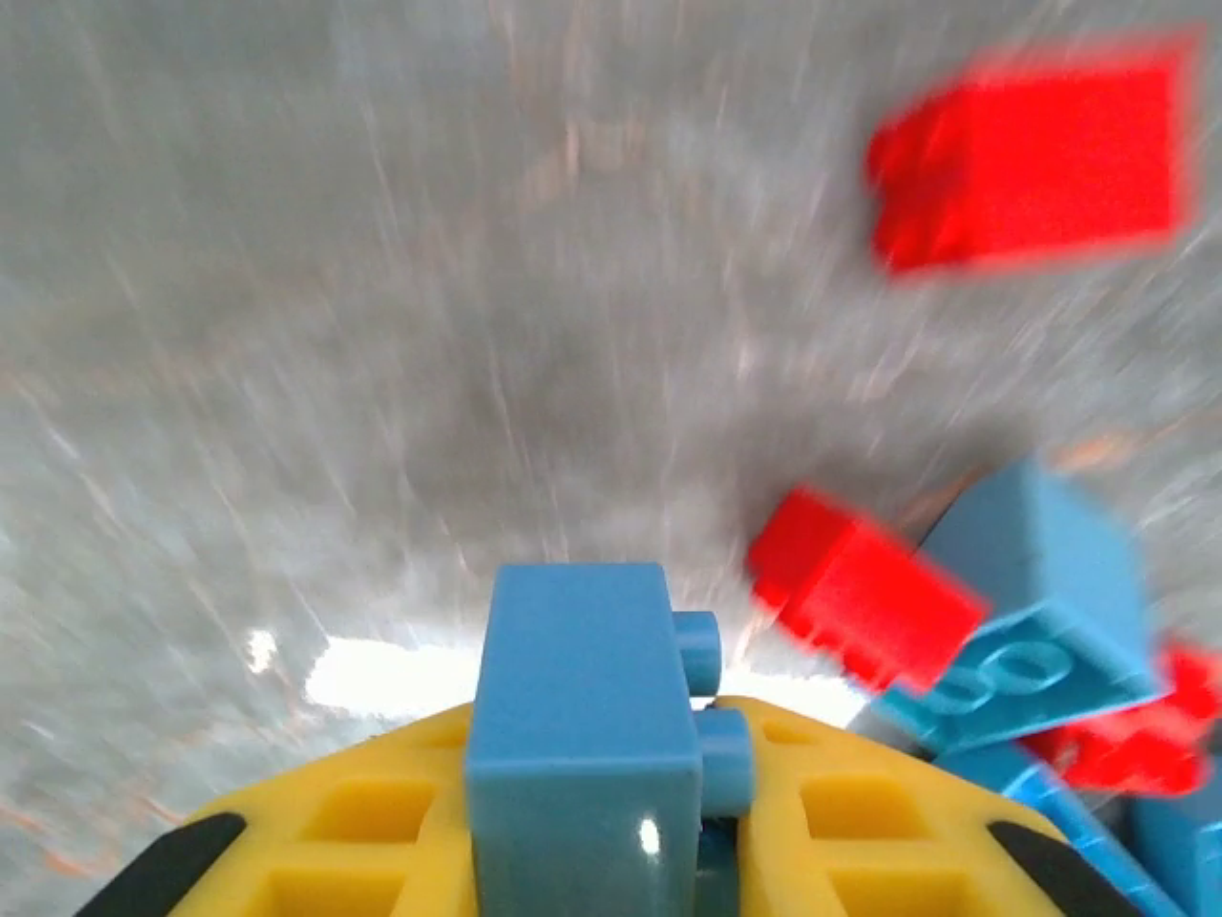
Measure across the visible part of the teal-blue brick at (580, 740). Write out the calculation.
Actual span: about 2.6 cm
Opposite edges: (468, 740), (749, 740)
Span in the image = 749 - 468 = 281 px
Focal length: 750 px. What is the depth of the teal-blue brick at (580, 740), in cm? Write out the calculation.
Distance = focal length * actual span / span in the image = 750 * 2.6 / 281 = 6.9 cm
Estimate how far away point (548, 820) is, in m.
0.063
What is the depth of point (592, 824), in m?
0.064
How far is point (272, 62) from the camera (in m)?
0.137
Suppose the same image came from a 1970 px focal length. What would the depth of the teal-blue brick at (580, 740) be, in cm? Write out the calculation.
Distance = focal length * actual span / span in the image = 1970 * 2.6 / 281 = 18.2 cm
